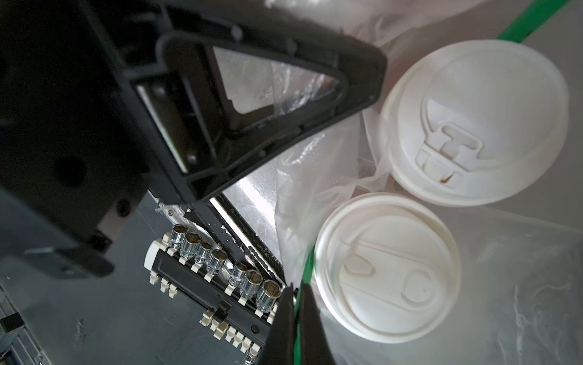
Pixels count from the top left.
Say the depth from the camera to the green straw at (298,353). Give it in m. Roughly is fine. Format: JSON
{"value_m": 0.06}

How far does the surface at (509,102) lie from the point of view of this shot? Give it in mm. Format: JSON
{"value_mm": 107}

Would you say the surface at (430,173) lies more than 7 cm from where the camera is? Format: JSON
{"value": true}

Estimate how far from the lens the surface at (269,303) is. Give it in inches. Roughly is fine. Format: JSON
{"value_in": 12}

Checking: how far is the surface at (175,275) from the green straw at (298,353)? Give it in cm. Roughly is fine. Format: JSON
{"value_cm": 35}

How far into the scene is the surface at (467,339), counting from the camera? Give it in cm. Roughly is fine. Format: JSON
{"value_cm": 28}

